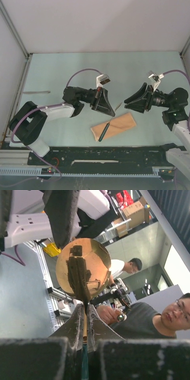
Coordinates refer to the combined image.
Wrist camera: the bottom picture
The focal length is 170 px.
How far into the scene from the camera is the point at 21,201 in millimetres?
603

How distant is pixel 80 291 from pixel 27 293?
57.8 centimetres

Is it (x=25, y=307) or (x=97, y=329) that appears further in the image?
(x=25, y=307)

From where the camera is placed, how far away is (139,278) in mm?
5277

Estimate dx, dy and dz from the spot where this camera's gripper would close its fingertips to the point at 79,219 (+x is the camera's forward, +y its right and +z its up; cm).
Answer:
(31.2, -3.4, 19.6)

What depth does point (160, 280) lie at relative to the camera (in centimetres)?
519.9

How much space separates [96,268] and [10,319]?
18.03 inches

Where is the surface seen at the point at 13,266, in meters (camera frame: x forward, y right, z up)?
(0.628, -0.307, 0.069)

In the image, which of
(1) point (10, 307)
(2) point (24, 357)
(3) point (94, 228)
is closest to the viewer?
(2) point (24, 357)

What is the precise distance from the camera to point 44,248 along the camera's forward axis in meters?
1.022

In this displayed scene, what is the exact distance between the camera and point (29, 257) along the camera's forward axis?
0.788m

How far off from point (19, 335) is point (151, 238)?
491.6cm

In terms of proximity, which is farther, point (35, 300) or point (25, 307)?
point (35, 300)

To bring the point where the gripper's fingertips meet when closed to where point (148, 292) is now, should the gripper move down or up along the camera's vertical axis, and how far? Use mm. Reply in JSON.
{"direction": "down", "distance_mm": 201}

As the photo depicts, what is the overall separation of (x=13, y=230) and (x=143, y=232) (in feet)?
15.595

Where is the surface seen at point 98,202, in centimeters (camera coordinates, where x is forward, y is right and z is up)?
(38.1, 0.8, 18.5)

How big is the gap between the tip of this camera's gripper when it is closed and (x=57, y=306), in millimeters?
727

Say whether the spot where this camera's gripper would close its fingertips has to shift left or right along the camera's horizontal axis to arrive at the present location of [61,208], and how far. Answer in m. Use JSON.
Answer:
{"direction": "left", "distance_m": 0.019}

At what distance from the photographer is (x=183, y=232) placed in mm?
4327

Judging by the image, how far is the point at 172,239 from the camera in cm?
446.8

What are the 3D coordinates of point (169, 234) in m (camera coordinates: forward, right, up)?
(4.514, 1.949, 1.331)

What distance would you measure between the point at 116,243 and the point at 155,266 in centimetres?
155.8

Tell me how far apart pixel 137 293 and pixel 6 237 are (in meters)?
5.033

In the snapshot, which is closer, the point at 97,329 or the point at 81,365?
the point at 81,365

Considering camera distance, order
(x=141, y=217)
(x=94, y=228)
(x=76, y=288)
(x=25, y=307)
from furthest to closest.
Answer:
(x=141, y=217), (x=25, y=307), (x=94, y=228), (x=76, y=288)

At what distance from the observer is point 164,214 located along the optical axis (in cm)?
478.7

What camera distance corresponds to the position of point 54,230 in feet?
0.461
